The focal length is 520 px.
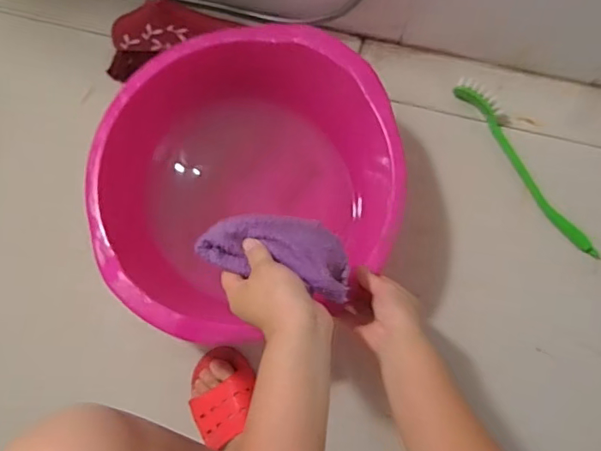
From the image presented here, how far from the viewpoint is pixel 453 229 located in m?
0.863

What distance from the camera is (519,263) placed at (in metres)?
0.827

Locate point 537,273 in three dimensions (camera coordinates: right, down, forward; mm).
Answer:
(368, 78, 819)

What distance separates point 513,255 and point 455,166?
17.0 cm

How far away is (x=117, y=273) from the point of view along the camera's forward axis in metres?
0.625

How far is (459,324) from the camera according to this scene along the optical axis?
845mm

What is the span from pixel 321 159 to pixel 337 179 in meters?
0.039

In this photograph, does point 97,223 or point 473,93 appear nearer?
point 97,223

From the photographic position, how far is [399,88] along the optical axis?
0.881 metres

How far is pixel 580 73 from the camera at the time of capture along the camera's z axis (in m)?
0.845

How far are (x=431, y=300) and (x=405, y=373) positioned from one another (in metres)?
0.332

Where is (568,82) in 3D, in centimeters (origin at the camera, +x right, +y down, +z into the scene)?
(43.2, -22.8, 86.9)

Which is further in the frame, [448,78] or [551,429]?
[448,78]

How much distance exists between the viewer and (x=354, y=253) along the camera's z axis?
2.657 feet

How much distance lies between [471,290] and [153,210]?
1.703ft

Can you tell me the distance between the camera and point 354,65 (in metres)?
0.657

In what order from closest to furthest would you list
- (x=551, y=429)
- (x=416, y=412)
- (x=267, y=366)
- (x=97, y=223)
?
(x=267, y=366)
(x=416, y=412)
(x=97, y=223)
(x=551, y=429)

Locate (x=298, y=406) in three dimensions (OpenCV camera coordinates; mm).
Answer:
(-2, 136, 379)

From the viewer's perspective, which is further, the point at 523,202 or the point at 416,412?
the point at 523,202

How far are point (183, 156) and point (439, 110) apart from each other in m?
0.428

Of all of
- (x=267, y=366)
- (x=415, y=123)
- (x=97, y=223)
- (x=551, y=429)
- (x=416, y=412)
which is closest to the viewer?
(x=267, y=366)

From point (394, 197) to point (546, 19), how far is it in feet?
1.272

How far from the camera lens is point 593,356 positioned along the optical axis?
789mm
